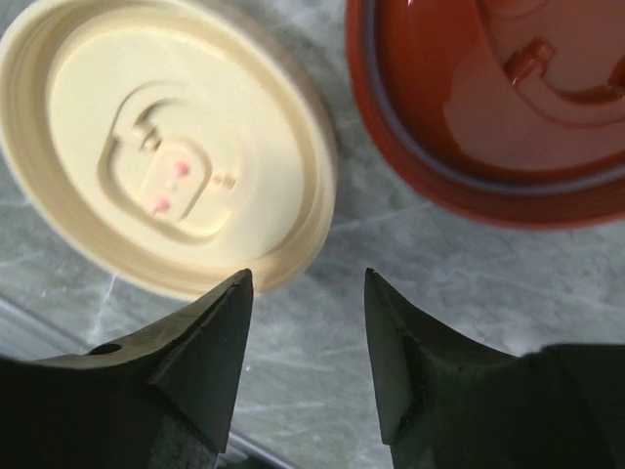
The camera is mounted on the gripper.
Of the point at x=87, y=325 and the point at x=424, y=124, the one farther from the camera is the point at x=87, y=325.
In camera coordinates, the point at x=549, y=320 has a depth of 6.7in.
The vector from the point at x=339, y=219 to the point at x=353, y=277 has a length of 1.3in.
